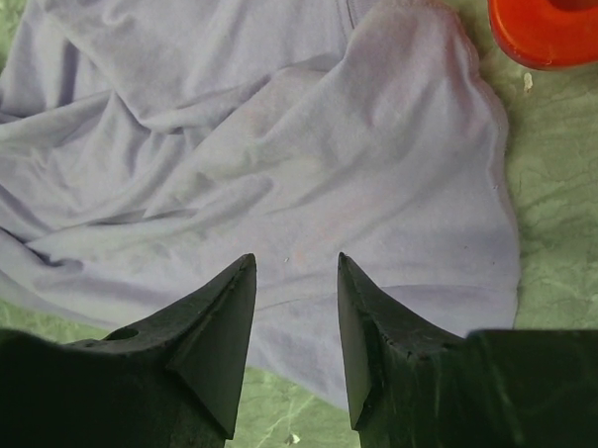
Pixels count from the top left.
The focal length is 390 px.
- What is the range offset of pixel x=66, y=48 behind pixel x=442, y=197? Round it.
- I'd say 10 centimetres.
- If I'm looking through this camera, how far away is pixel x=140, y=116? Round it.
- About 26 centimetres.
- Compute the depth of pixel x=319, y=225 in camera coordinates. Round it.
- Close to 23 centimetres.
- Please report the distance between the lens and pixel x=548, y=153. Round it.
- 18 centimetres or so.
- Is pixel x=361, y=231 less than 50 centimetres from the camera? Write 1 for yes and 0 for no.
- 1
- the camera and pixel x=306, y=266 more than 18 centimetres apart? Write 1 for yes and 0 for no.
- 1
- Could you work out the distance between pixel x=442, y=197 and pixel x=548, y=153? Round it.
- The distance is about 5 centimetres.
